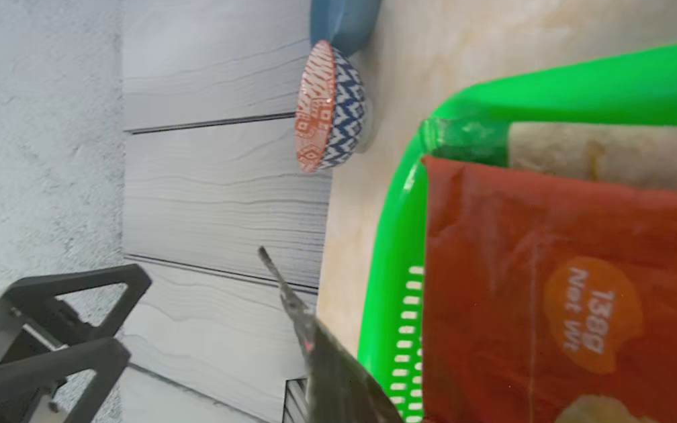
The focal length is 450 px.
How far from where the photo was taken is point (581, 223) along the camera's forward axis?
0.325 ft

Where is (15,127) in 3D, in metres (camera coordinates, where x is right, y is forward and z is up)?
(-0.325, 0.553, 0.073)

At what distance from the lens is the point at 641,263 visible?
8.5 centimetres

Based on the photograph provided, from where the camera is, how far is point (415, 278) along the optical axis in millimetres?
210

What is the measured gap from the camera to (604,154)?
103 mm

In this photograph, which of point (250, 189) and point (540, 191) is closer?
point (540, 191)

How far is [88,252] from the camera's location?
23.00 inches

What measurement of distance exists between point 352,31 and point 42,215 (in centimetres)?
39.0

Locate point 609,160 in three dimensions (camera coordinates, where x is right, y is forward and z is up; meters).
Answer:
(0.065, 0.102, 0.012)

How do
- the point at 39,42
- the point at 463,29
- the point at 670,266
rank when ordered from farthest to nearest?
the point at 39,42, the point at 463,29, the point at 670,266

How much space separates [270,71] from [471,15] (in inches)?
12.09

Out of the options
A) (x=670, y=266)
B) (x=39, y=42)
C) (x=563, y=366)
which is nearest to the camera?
(x=670, y=266)

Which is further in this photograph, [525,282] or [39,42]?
[39,42]

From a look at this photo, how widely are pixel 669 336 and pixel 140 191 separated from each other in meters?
0.583

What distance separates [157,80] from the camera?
569 millimetres

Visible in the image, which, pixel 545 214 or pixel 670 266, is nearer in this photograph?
pixel 670 266

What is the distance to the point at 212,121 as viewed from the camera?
0.578 m

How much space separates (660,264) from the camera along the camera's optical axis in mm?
81

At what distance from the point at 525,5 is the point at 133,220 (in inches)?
19.17

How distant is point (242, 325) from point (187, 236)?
0.418 ft

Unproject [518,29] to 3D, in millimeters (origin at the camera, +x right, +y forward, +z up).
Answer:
(107, 271, 98)

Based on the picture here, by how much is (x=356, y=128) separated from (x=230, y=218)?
0.765 feet

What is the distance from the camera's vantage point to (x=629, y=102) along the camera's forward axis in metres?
0.102
